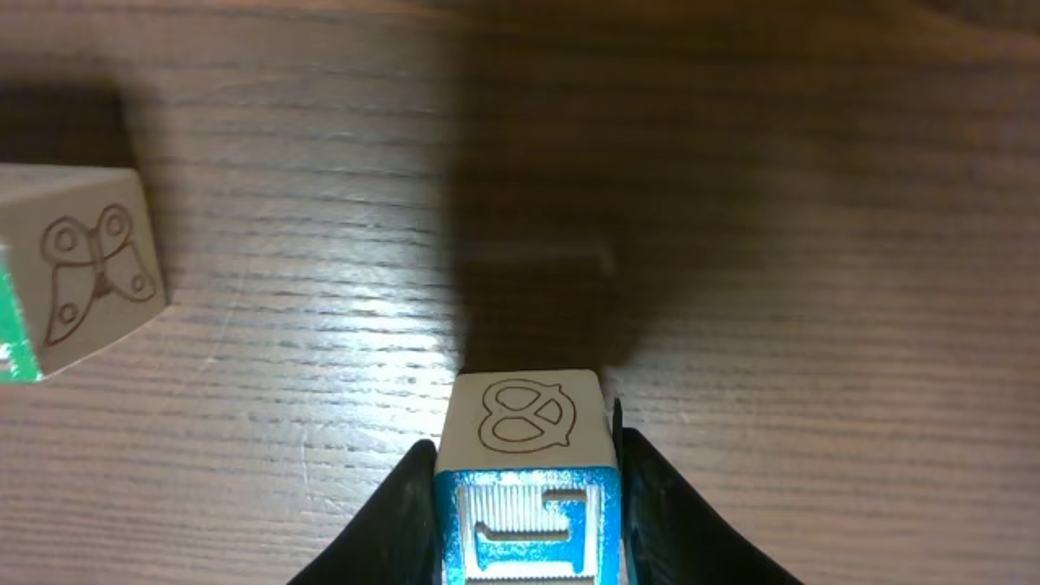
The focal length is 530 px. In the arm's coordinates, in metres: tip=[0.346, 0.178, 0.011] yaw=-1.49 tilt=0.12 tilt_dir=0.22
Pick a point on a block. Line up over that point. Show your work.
Block: pixel (528, 478)
Going straight down, the gripper lands at: (513, 483)
Offset right in the picture ≈ 0.003 m
Offset up in the picture ≈ 0.010 m
Picture right, in the arm's axes = (cos(yaw), sin(yaw)) = (cos(-1.49), sin(-1.49)) = (0.081, -0.997)
Picture up, in the arm's axes = (-sin(yaw), cos(yaw)) = (0.997, 0.081)
Move = offset right × picture right + offset up × picture up = 0.003 × (0.081, -0.997) + 0.010 × (0.997, 0.081) = (0.010, -0.002) m
Target = tip + move = (0.346, 0.178) + (0.010, -0.002) = (0.356, 0.176) m
Distance to move = √(0.010² + (-0.002)²) = 0.010 m
Already lined up (within 0.02 m)? 0.010 < 0.02, so yes
